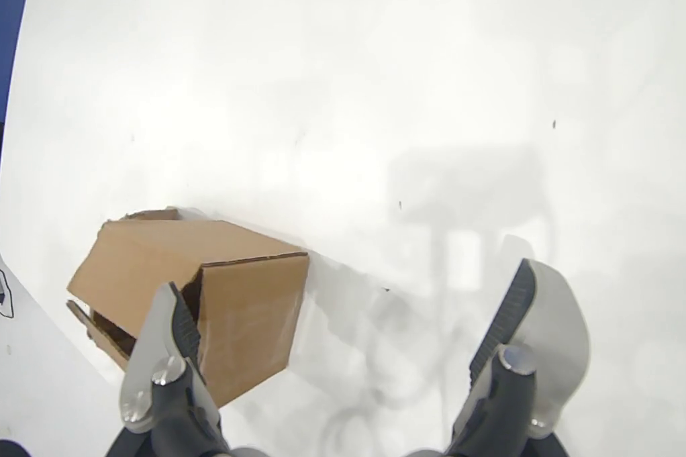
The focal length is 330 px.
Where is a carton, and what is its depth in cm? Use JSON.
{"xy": [227, 308], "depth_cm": 15.1}
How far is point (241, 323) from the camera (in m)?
0.163
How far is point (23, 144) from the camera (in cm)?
36.7
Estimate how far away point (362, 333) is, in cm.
18.9
